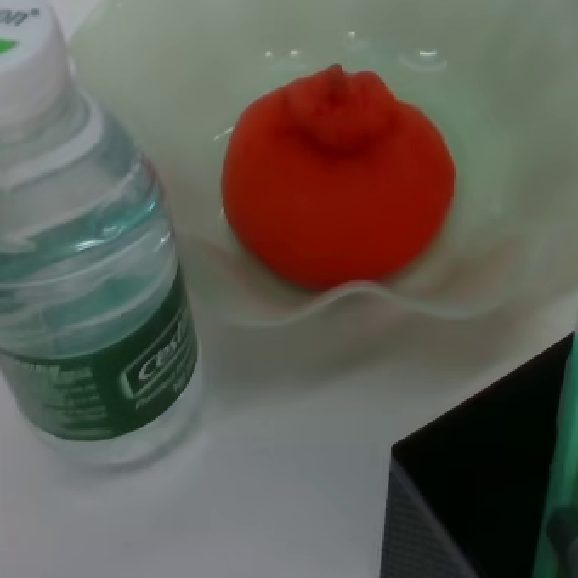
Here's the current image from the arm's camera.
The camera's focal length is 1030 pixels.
1. I need the width of the orange seen at (339, 196). Answer in m. Return JSON.
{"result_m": 0.083}
2. Hey, which is nearer the camera, the orange seen at (339, 196) or the pale green fruit plate seen at (556, 51)? Return JSON.
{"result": "orange"}
3. Tell me the distance from the camera to the bottle seen at (48, 240). Answer in m. Return JSON.
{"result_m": 0.255}
